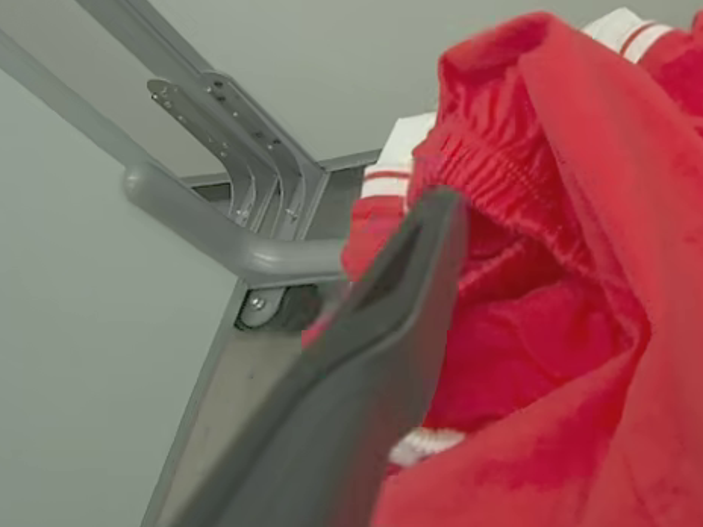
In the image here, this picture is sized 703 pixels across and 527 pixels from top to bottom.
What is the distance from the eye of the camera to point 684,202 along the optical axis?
151mm

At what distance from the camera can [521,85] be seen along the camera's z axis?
172 mm

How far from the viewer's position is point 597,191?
146 mm

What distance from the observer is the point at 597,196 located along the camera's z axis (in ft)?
0.48

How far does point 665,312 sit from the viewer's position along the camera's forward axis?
0.428 ft

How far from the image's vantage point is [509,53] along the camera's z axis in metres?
0.18

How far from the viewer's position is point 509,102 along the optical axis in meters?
0.17

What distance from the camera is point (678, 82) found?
226 mm

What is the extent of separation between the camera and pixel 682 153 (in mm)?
157
